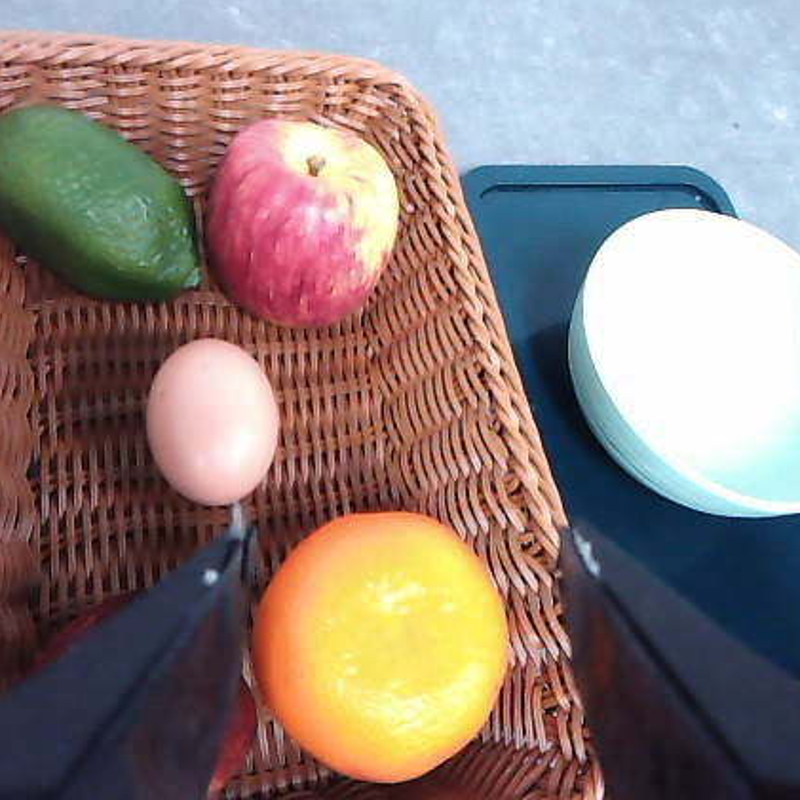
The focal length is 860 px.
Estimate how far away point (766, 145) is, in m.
0.527
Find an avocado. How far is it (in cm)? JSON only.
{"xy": [84, 202], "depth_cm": 29.3}
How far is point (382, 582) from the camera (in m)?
0.254
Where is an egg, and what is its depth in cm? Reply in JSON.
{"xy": [211, 405], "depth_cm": 28.5}
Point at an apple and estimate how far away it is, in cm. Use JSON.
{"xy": [304, 200], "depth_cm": 29.6}
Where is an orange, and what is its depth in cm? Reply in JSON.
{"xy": [380, 637], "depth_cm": 24.6}
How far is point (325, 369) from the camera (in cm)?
34.9
